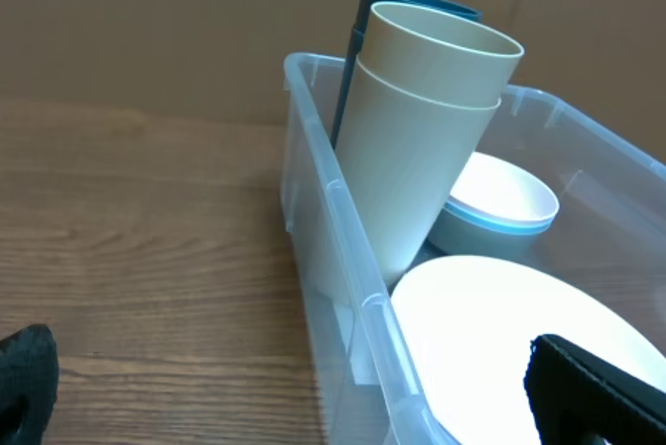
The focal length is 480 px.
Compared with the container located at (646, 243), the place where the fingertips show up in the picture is lower.
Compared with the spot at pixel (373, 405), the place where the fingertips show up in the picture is higher.
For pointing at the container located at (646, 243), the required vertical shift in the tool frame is down.
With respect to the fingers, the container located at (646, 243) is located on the right.
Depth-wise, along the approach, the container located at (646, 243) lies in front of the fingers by 23.0 centimetres.
